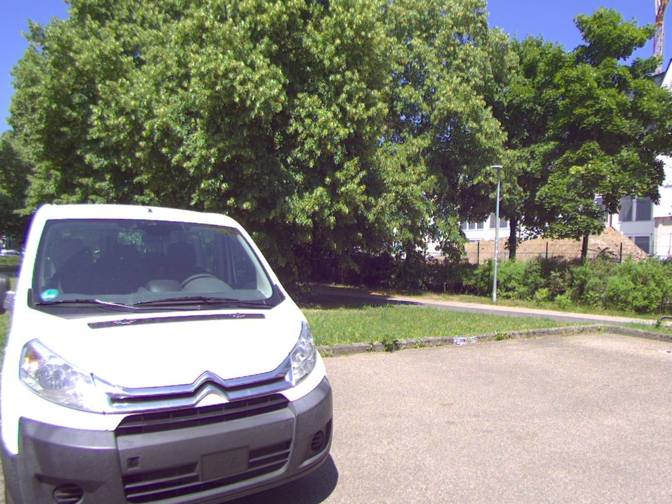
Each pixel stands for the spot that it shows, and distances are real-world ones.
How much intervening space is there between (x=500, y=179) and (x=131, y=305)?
1631cm

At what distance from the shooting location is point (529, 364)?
724 cm

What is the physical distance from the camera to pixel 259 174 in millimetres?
12582

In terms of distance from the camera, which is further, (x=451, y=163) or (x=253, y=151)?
(x=451, y=163)

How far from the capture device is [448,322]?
34.9 ft

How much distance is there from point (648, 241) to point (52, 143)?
51167mm

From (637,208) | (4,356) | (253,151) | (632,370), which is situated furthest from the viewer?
(637,208)

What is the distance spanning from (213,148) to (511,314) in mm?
8802

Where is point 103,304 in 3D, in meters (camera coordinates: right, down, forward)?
(-2.02, 0.44, 4.39)

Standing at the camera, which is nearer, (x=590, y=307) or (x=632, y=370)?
(x=632, y=370)

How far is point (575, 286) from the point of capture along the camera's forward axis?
1675cm

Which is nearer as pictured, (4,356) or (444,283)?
(4,356)

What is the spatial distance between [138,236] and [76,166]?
16169 millimetres

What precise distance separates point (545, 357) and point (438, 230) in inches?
427

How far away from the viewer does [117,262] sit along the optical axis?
4281 millimetres

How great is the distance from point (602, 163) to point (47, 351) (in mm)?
17153

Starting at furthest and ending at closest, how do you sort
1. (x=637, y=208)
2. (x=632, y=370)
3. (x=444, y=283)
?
(x=637, y=208), (x=444, y=283), (x=632, y=370)

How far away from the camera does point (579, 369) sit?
22.7 feet

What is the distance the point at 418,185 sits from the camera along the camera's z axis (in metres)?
17.2

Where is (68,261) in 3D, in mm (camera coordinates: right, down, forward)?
(-2170, 73, 4113)

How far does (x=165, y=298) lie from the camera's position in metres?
4.58

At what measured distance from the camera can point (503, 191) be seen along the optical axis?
60.5 ft

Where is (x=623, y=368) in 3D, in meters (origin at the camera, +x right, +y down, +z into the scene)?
(4.26, 1.65, 7.06)
